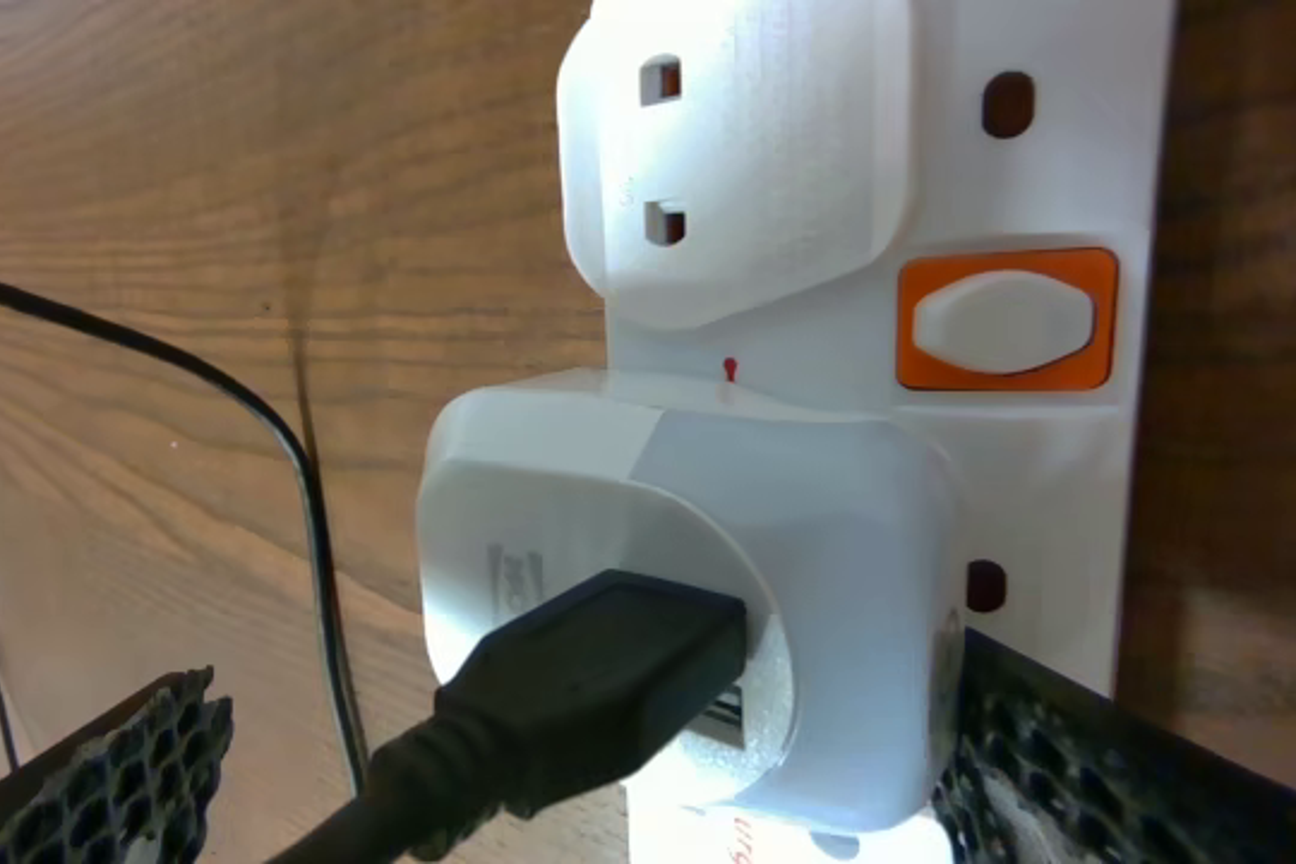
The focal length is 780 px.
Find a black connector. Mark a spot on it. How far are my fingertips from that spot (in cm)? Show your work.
Where the fingertips would meet: at (533, 713), depth ≈ 9.5 cm
Black connector: at (582, 685), depth ≈ 6.0 cm
Ahead = object depth − fingertip depth = 6.0 − 9.5 = -3.5 cm
Right of the fingertips ≈ 0.4 cm
Down from the fingertips ≈ -1.5 cm
Total distance = √(ahead² + right² + down²) = √((-3.5)² + 0.4² + (-1.5)²) = 3.8 cm
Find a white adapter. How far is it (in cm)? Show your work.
Location: (860, 166)
Opposite edges: (479, 392), (1129, 449)
Apparent span = √((1129 − 479)² + (449 − 392)²) = 652 px
Physical span ≈ 7.6 cm
Depth = focal length × physical span / apparent span = 780 × 7.6 / 652 = 9.1 cm
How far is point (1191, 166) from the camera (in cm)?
9.2
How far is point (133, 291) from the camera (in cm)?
27.1
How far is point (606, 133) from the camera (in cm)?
10.9
